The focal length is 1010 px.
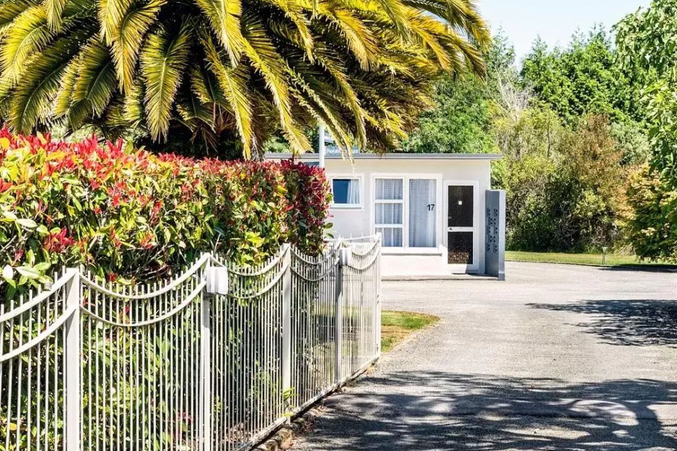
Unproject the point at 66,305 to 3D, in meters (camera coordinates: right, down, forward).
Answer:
(-1.28, 0.38, 4.77)

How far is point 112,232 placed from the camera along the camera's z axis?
18.8 feet

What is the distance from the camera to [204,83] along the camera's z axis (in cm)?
1043

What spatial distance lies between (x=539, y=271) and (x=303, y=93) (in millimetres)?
20517

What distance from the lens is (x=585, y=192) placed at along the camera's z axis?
40.8 metres

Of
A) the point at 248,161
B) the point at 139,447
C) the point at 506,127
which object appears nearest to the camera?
the point at 139,447

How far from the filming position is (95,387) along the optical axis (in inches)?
206

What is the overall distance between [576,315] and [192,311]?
12586 millimetres

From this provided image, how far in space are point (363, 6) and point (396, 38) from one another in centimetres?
99

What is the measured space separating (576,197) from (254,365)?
35203mm

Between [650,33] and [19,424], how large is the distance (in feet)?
56.7

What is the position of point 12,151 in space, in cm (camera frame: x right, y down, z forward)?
(-153, -35, 475)

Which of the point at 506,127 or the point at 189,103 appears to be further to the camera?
the point at 506,127

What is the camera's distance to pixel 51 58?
10558 millimetres

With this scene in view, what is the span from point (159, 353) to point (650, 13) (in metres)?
15.7

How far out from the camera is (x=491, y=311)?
18.4 metres

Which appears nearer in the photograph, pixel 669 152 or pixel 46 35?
pixel 46 35

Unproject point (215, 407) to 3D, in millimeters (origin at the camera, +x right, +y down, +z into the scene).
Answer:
(-842, 1245, 6952)

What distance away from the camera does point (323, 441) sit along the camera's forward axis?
823 centimetres

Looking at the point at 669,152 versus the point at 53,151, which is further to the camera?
the point at 669,152

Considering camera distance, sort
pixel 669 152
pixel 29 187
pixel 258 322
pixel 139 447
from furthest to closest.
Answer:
pixel 669 152
pixel 258 322
pixel 139 447
pixel 29 187

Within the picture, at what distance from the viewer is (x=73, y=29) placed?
10889 millimetres

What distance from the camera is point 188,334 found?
6.39m
